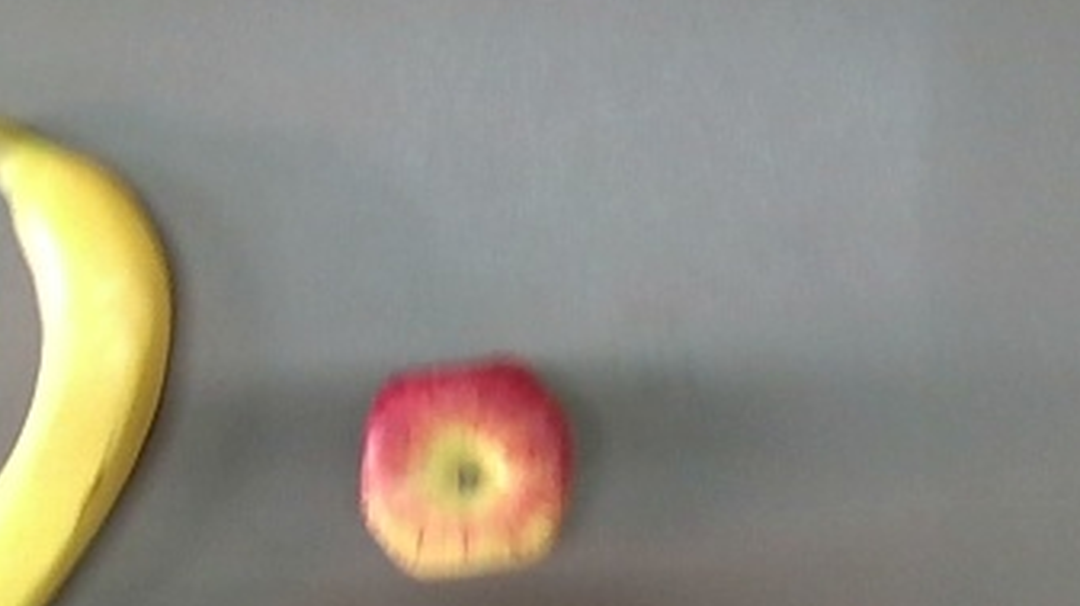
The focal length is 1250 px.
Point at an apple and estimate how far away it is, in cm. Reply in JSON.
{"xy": [466, 440], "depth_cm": 37.8}
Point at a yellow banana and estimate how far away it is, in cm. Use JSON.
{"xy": [81, 222], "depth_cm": 40.6}
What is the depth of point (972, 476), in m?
0.433
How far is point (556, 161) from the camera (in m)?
0.423
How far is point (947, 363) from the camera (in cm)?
43.0
